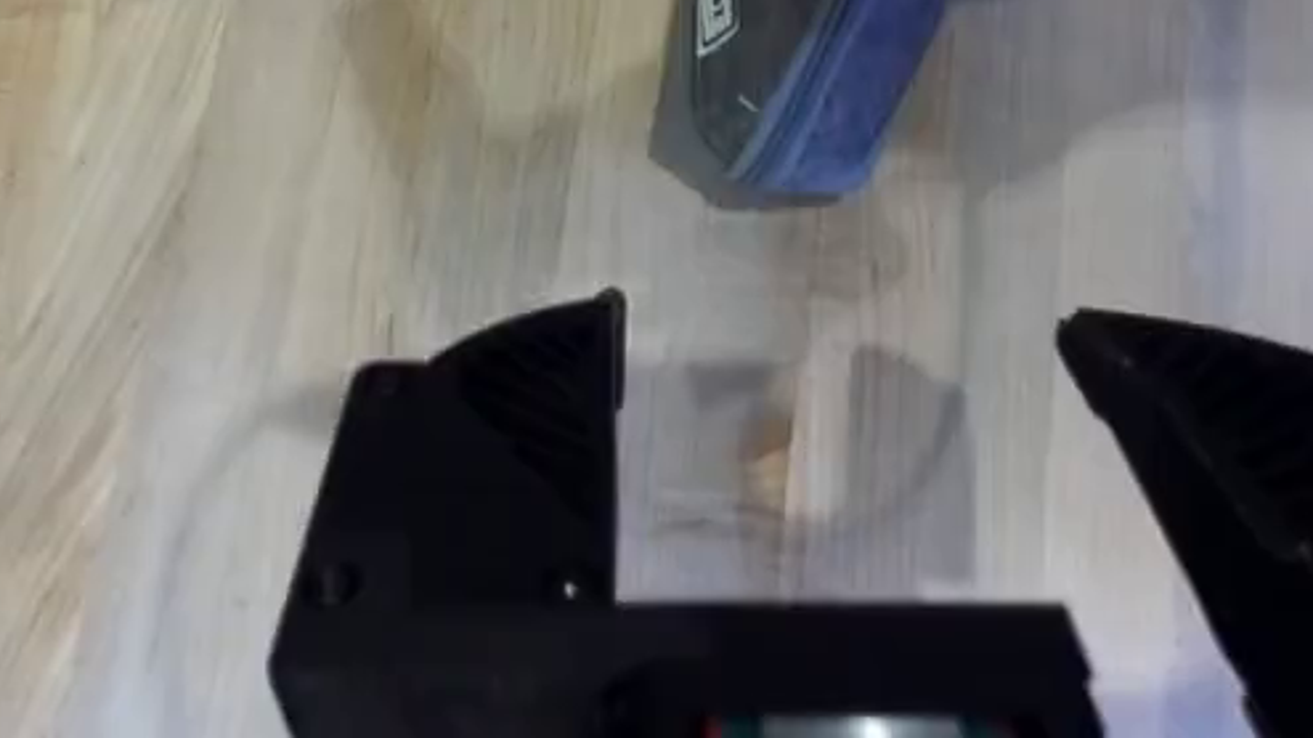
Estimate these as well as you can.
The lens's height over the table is 13.5 inches.
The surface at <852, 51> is 3.5 inches above the table.
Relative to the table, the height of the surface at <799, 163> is 2.1 inches.
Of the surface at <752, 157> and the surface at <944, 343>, the surface at <944, 343> is lower.
